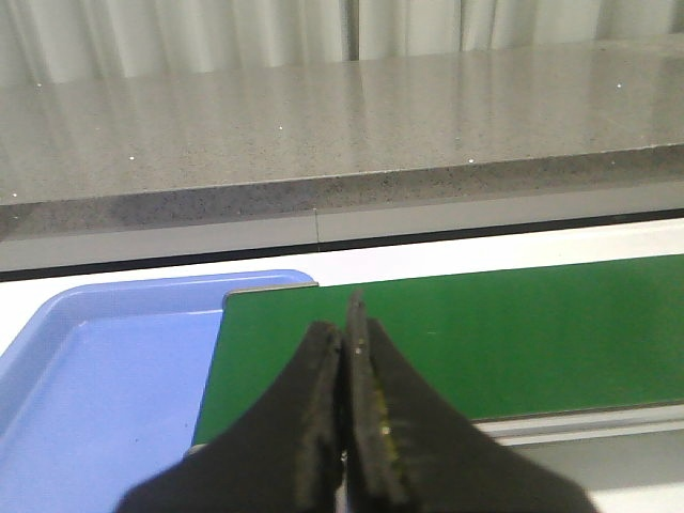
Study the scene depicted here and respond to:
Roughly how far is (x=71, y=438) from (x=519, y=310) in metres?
0.349

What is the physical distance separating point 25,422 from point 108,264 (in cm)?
23.4

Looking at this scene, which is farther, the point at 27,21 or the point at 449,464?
the point at 27,21

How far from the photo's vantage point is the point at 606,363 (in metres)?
0.334

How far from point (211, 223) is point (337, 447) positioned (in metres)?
0.535

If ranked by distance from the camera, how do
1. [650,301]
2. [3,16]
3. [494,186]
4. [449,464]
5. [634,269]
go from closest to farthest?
[449,464]
[650,301]
[634,269]
[494,186]
[3,16]

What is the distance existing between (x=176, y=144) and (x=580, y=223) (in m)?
0.522

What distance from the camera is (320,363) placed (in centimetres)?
9.0

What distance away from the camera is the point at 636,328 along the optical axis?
0.361 meters

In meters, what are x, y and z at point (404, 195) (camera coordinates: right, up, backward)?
(0.070, 0.043, -0.593)

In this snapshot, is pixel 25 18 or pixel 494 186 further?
pixel 25 18

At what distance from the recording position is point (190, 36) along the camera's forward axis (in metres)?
1.053

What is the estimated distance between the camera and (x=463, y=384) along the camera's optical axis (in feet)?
1.078

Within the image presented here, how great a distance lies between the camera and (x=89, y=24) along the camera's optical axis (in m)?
1.036

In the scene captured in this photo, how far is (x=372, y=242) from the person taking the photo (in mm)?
627

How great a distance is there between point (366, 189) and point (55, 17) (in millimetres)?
819

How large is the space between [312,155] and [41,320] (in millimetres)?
332

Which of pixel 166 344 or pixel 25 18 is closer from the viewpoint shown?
pixel 166 344

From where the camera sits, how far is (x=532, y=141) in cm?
63.2

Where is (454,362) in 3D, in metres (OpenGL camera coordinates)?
(0.073, -0.086, -0.345)

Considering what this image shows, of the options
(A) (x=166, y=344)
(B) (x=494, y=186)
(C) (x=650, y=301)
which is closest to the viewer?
(C) (x=650, y=301)

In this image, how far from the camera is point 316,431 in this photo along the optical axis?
0.072 metres

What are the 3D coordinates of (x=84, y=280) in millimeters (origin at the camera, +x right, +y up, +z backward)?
(-292, -54, -598)
